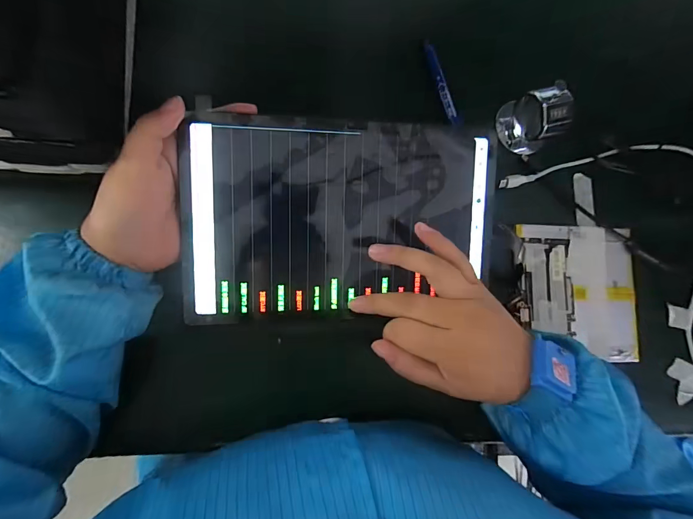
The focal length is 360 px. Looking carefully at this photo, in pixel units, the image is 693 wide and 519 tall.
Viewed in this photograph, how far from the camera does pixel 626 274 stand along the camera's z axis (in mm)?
358

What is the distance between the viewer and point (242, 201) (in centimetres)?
25.5

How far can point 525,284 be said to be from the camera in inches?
13.33

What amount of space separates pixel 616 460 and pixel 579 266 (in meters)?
0.169

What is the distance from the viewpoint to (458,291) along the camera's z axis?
0.237m

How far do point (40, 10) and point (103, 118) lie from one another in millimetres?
64

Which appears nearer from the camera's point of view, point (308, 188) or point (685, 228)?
point (308, 188)

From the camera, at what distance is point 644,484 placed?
261mm

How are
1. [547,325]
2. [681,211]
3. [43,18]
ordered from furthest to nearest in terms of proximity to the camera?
[681,211] > [547,325] > [43,18]

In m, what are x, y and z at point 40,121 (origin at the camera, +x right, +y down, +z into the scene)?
(-0.167, -0.076, 0.187)

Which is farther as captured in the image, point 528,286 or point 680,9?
point 680,9

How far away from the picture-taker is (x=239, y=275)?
10.36 inches

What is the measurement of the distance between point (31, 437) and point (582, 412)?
35.3 centimetres

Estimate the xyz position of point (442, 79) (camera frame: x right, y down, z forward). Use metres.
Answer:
(0.090, -0.170, 0.332)

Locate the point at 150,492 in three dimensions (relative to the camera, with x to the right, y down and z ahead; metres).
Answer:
(-0.117, 0.138, 0.215)

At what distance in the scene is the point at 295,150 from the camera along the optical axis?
0.838 feet

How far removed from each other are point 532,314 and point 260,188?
26.7 cm

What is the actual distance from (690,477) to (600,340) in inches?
4.41

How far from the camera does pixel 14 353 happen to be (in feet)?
0.648

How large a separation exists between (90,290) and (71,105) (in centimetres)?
10.6

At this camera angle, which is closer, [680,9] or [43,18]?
[43,18]

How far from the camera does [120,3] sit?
23.7 cm

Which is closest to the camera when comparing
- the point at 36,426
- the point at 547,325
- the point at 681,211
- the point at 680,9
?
the point at 36,426
